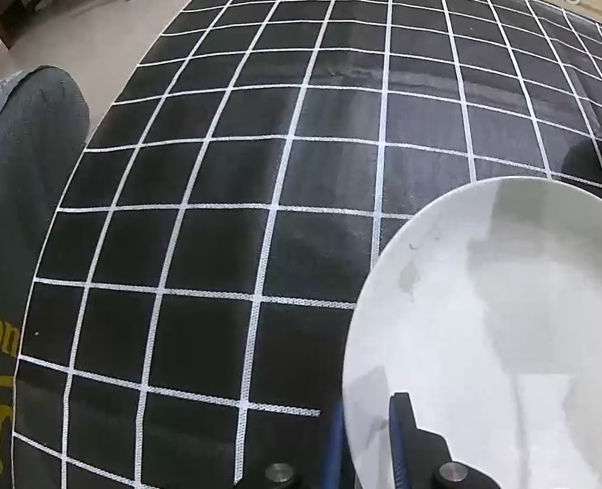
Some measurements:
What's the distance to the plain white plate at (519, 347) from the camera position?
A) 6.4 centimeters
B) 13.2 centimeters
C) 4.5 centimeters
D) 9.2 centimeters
B

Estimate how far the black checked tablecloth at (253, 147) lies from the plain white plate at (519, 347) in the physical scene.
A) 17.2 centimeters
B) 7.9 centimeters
A

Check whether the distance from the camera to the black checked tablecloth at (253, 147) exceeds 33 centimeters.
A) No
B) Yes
A

